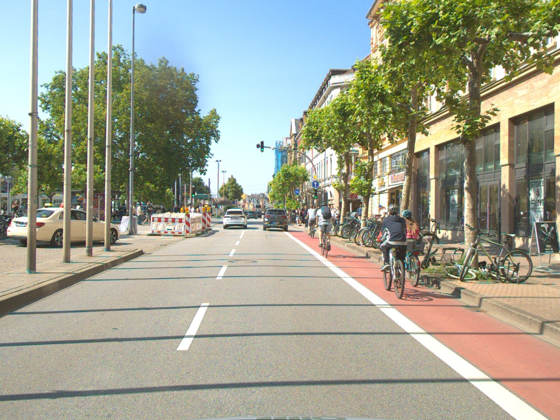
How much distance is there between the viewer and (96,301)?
9289 mm

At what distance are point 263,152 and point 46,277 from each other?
3671 centimetres

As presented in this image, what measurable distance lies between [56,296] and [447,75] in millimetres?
11592

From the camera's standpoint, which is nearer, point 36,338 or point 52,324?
point 36,338

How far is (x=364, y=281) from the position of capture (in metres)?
12.4

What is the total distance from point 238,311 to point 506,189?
15.9m

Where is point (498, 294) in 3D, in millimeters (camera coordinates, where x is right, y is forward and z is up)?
(3757, 9807, -1394)

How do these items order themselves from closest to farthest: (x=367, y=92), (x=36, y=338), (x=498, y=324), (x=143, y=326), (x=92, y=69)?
(x=36, y=338) → (x=143, y=326) → (x=498, y=324) → (x=92, y=69) → (x=367, y=92)

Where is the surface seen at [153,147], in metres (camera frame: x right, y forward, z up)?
(-12.66, 56.41, 5.94)

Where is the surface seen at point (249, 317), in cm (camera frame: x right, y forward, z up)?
(-42, 790, -144)

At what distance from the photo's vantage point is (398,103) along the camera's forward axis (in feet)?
62.2

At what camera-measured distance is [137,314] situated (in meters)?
8.15

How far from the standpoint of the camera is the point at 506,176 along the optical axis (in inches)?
837

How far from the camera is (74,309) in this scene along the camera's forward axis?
8613 millimetres

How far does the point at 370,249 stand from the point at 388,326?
13079 millimetres

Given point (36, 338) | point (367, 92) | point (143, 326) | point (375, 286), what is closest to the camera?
point (36, 338)

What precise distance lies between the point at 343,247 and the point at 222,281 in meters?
12.5

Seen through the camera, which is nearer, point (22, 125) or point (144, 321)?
point (144, 321)

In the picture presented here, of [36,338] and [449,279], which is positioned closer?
[36,338]

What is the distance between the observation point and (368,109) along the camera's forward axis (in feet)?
60.4

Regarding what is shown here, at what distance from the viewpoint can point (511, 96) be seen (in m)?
20.8

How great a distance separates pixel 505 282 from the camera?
38.2 feet

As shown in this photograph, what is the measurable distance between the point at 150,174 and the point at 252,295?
2029 inches
